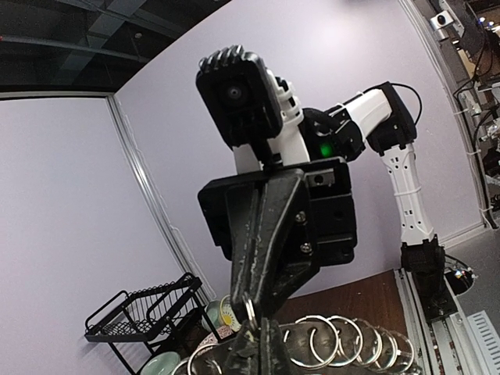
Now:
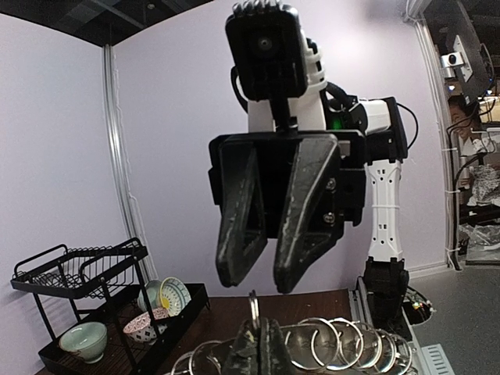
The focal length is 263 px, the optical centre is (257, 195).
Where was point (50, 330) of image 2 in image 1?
[128, 368]
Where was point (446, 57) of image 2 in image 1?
[435, 19]
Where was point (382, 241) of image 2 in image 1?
[411, 226]
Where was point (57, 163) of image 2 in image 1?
[97, 218]
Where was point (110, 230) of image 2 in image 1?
[161, 263]
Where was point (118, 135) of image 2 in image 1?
[145, 175]
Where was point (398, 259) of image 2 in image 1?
[430, 239]
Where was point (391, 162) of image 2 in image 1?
[401, 148]
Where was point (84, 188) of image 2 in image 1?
[128, 233]
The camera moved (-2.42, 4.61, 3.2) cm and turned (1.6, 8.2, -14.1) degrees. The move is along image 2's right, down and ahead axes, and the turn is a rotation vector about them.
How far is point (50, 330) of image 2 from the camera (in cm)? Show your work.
Match in image 1: (128, 368)
Lens distortion: too large to triangulate
Depth by eye ≈ 42.2 cm
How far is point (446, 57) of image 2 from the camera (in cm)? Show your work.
Match in image 1: (435, 19)
Lens distortion: too large to triangulate
Depth by eye ≈ 51.7 cm
